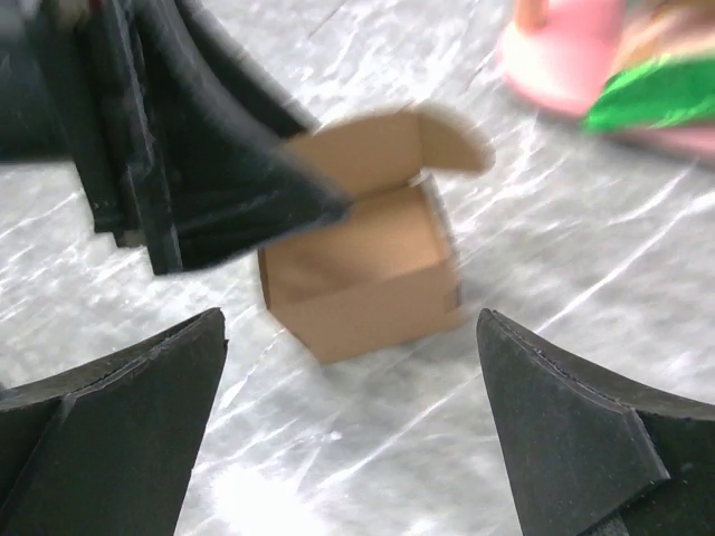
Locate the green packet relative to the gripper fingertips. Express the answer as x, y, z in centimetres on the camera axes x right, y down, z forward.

(21.8, -15.0, 16.3)

